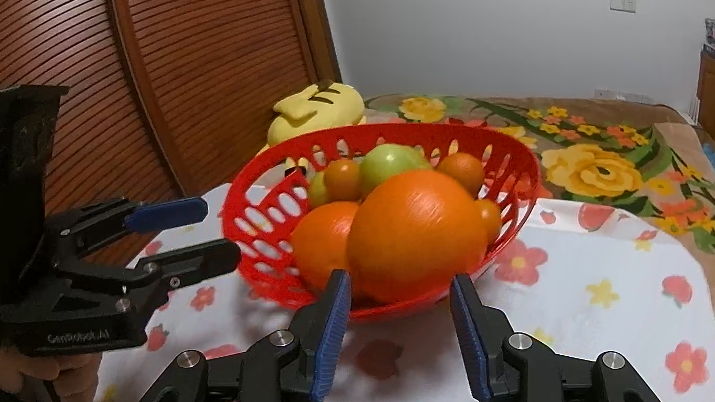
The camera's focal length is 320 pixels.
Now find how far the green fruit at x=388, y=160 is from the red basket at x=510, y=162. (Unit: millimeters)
99
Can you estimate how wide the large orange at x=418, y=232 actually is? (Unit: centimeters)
7.8
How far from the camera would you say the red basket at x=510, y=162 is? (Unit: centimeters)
24.9
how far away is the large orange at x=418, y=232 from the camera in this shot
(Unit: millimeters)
160
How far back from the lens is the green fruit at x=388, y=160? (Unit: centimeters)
23.8
